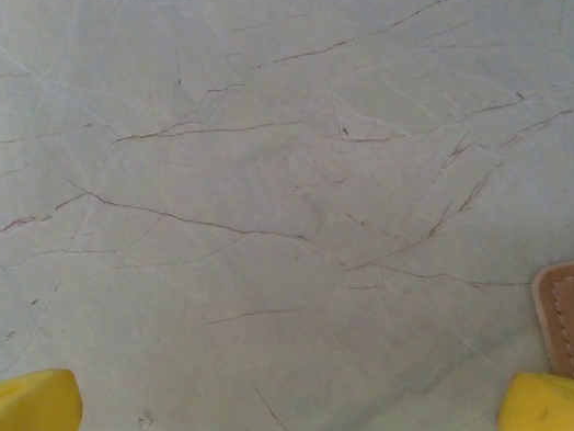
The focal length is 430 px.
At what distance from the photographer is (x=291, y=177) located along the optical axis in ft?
0.331

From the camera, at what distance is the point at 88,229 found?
112mm

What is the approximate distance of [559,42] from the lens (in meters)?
0.089

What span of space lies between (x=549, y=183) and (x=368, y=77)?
45 mm

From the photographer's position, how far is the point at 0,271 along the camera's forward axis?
118mm

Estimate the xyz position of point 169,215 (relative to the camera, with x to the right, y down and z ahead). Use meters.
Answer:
(-0.029, 0.000, 0.107)

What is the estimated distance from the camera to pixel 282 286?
101 millimetres

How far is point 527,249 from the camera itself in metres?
0.090

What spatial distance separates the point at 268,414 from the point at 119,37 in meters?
0.101

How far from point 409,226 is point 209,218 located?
47 mm

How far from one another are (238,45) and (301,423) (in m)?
0.091

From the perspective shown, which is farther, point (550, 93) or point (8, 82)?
point (8, 82)

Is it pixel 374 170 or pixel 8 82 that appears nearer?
pixel 374 170

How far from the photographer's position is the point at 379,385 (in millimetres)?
96

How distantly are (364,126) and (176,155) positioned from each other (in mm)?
46

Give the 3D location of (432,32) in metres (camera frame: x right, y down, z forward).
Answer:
(0.032, -0.040, 0.095)

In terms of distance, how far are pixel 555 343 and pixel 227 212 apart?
78 millimetres

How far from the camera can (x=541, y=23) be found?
0.090m

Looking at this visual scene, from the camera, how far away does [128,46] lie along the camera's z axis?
111 mm

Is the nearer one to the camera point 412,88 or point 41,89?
point 412,88

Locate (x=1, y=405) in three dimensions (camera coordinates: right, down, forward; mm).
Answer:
(-48, 32, 71)
